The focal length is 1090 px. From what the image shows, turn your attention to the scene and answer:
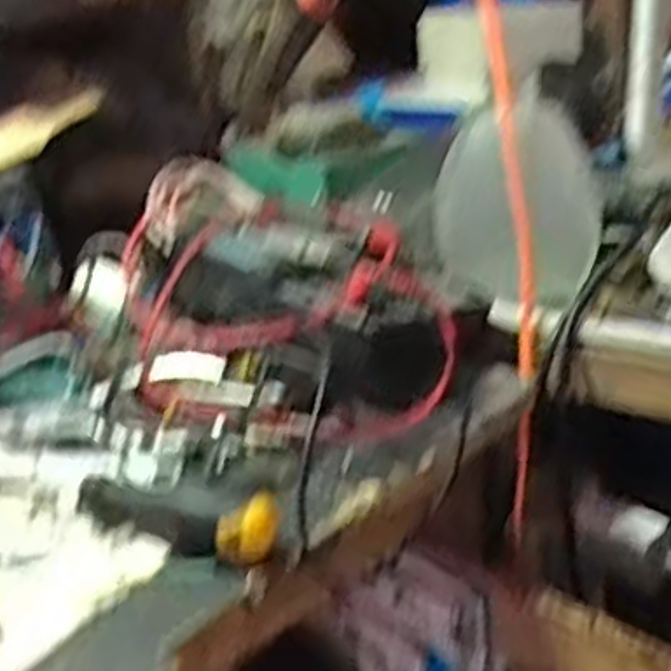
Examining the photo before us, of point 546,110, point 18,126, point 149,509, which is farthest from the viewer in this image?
point 18,126

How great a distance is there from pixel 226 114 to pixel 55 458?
0.396 metres

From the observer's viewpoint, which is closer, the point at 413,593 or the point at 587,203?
the point at 413,593

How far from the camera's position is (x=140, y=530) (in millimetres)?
486

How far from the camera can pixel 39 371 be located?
58.5 centimetres

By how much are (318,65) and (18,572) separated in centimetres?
59.4

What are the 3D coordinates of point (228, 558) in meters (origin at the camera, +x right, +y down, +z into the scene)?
(-0.046, 0.095, 0.459)

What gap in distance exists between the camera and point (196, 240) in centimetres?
62.7

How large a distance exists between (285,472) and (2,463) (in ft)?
0.473

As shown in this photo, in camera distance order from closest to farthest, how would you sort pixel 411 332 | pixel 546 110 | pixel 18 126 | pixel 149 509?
pixel 149 509, pixel 411 332, pixel 546 110, pixel 18 126

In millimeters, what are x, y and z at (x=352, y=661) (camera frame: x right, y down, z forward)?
(9, 180, 600)

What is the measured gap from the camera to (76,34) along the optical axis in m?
0.777

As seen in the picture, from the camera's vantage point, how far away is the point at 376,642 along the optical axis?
59.3cm

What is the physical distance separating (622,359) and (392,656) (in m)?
0.203

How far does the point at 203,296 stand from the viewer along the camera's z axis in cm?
61.6

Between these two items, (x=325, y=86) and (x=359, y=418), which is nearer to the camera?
(x=359, y=418)

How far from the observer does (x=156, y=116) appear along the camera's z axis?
32.64 inches

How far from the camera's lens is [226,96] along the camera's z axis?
872mm

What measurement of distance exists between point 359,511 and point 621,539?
0.763ft

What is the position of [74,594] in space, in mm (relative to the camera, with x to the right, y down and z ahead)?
(-111, 111, 457)

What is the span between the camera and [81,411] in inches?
22.29

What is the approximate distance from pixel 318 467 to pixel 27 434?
153mm
